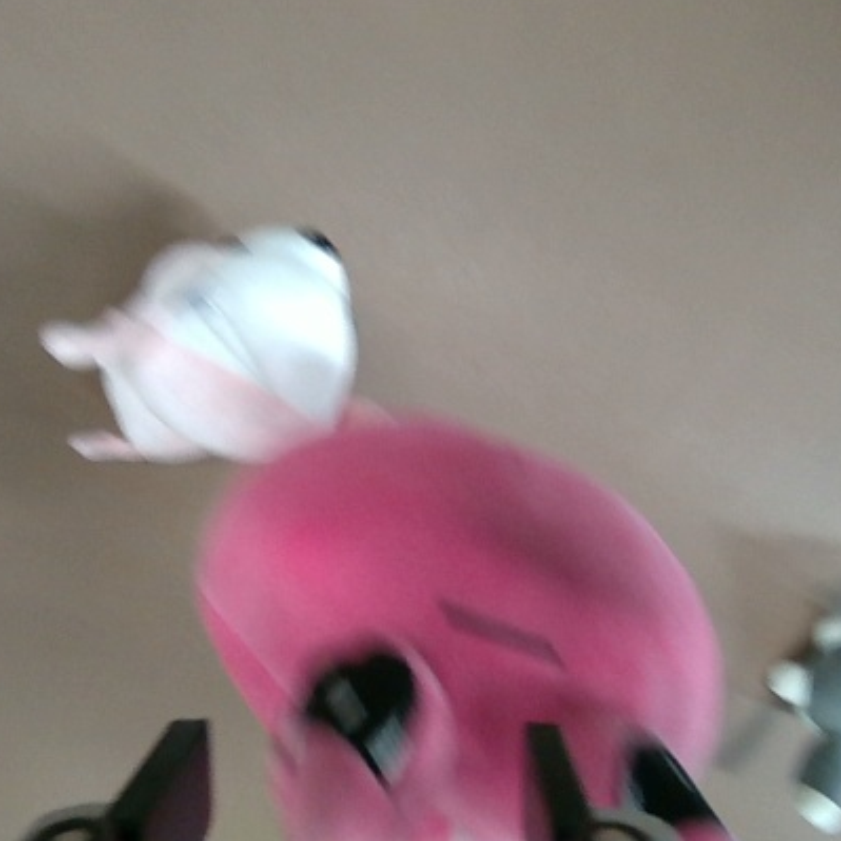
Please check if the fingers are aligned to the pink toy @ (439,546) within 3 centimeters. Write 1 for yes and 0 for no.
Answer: 0
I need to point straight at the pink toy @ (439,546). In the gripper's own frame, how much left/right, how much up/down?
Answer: The gripper should go 0.016 meters right and 0.043 meters up.
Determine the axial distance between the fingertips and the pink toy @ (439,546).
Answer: Roughly 0.040 meters ahead of the tips.
